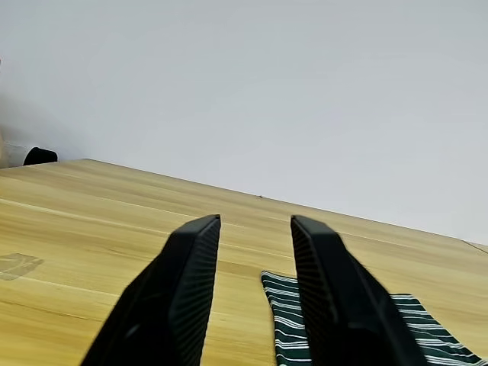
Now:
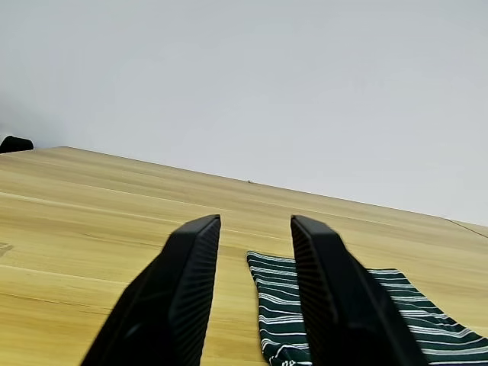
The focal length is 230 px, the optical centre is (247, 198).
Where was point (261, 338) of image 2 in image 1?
[278, 364]
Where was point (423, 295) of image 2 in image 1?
[438, 323]
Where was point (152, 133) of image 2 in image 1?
[170, 148]
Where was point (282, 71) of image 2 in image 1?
[298, 92]
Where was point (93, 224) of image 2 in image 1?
[116, 239]
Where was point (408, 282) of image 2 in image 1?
[423, 308]
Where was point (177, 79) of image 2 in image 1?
[196, 98]
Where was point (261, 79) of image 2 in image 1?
[277, 99]
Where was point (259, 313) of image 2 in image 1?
[275, 336]
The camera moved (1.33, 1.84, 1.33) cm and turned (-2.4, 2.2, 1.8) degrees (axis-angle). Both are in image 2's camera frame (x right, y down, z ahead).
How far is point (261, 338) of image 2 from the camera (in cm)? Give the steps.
Match in image 1: (278, 364)
Lens distortion: small
Corrected for the turn = (278, 364) rotated by (2.4, -2.2, -1.8) degrees = (273, 348)
Shift in x = 273 − 261 = 12 px
Pixels from centre = 273 − 247 = 26 px
Depth = (focal length × move right − pixels from centre × move ahead) ÷ shift = (230 × 1.33 − 26 × 1.33) ÷ 12 = (305.9 − 34.58) ÷ 12 = 271.32 ÷ 12 = 22.6 cm
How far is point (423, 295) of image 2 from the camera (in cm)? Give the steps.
Match in image 1: (438, 323)
Lens distortion: small
Corrected for the turn = (438, 323) rotated by (2.4, -2.2, -1.8) degrees = (423, 302)
Shift in y = 302 − 295 = 7 px, too small to triangulate
Depth by eye ≈ 38.8 cm
